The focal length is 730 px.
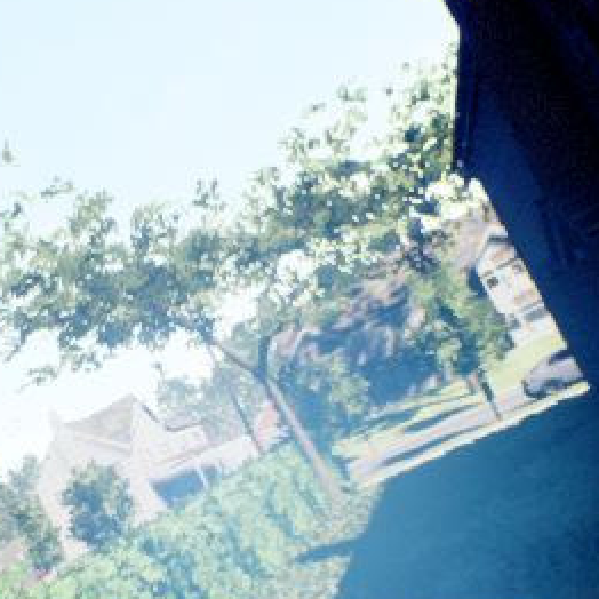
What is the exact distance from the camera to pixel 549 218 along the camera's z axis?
11.1 m

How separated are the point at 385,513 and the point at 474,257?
4282 centimetres

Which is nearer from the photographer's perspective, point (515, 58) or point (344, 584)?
point (515, 58)

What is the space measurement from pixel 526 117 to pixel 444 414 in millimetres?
37819

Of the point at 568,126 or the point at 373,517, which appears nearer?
the point at 568,126

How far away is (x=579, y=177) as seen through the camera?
10.2 m

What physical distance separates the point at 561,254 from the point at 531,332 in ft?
159

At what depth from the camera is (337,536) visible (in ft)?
57.2

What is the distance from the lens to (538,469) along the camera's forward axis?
555 inches

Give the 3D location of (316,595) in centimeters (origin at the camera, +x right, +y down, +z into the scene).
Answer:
(32, 521, 1239)

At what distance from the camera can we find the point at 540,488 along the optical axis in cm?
1288

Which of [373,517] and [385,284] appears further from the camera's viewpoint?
[385,284]

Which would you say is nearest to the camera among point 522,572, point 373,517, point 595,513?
point 522,572

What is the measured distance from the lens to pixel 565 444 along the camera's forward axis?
1496 cm

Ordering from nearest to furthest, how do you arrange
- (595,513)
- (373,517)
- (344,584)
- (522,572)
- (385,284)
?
(522,572), (595,513), (344,584), (373,517), (385,284)

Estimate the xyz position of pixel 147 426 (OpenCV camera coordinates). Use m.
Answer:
(-14.25, 12.02, 66.51)

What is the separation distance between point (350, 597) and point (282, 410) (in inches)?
557

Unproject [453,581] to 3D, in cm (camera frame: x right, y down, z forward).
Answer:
(205, 385, 993)

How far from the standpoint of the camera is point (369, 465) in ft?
128

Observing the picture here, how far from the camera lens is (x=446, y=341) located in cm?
3221

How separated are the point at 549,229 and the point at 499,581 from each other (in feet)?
16.1

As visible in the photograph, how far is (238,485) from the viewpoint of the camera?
690 inches

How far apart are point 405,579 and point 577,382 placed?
23.7 m
